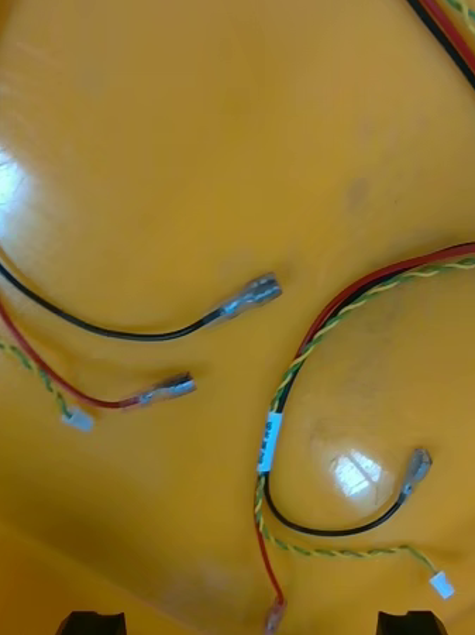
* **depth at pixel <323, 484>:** 18.3cm
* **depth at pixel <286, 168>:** 14.0cm
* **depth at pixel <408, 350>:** 16.1cm
